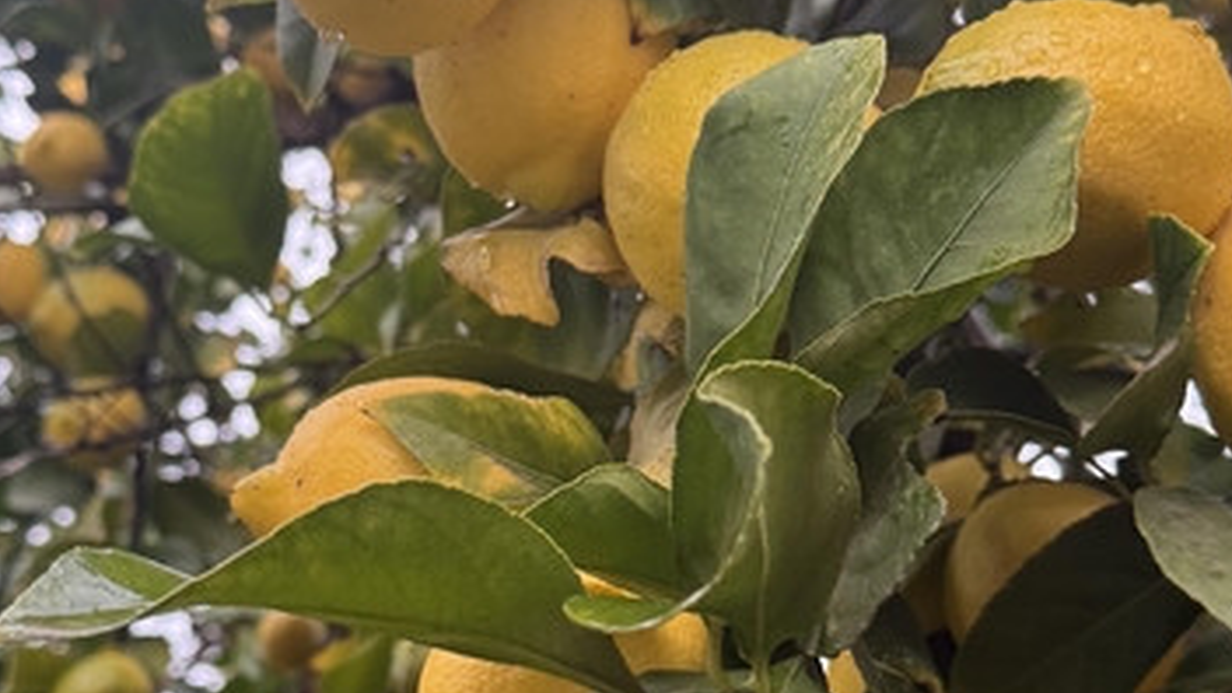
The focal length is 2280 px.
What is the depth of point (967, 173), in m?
0.454
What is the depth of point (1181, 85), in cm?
49.8
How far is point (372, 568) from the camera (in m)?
0.379
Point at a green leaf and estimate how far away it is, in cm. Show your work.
Pixel: (775, 180)
Edges: (694, 369), (827, 43)
Span in pixels = √((827 − 694)² + (369 − 43)²) = 352 px
Physical span ≈ 7.0 cm
Depth = focal length × physical span / span in pixels = 2280 × 7.0 / 352 = 45.3 cm
